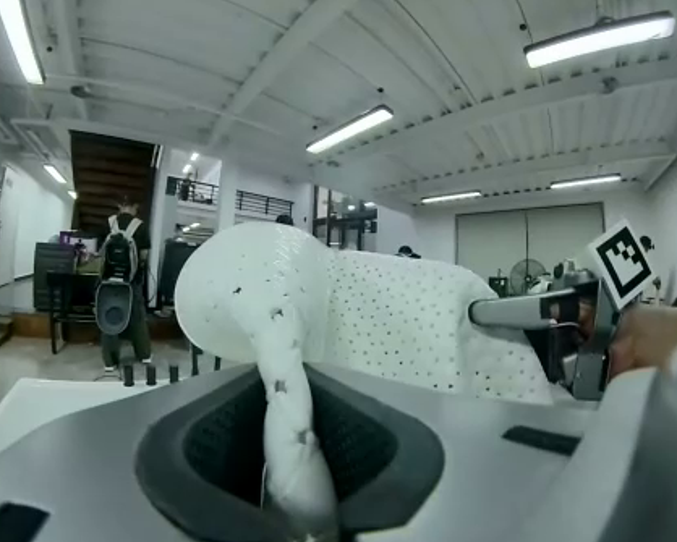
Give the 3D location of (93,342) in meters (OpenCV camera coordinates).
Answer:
(-2.685, 0.918, 1.859)

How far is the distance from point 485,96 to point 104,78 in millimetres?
3918

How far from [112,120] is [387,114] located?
319.7cm

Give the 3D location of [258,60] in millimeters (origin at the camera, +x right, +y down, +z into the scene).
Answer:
(-614, -1857, 1604)

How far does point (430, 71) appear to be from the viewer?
1808 millimetres

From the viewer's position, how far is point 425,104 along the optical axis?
230.8cm

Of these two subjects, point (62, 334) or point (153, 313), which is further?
point (153, 313)

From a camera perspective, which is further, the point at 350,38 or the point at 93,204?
the point at 93,204

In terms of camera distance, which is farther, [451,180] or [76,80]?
[451,180]

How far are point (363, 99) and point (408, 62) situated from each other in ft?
2.235

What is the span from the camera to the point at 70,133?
5.425 ft

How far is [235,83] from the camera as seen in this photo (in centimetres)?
185.3

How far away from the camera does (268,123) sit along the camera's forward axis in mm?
2709

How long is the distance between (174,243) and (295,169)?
2293mm

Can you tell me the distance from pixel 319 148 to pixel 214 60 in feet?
5.052

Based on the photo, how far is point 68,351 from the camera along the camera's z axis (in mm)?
1496

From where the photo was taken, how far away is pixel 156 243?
273.6 centimetres

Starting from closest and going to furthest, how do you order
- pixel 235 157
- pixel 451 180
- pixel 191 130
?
pixel 191 130, pixel 235 157, pixel 451 180

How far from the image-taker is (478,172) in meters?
4.040

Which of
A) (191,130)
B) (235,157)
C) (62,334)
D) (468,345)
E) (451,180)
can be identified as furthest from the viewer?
(451,180)

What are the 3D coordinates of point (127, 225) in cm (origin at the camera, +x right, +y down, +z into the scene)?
(-176.1, -35.6, 154.0)

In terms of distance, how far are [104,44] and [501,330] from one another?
285.5cm

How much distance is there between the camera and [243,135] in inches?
114.78
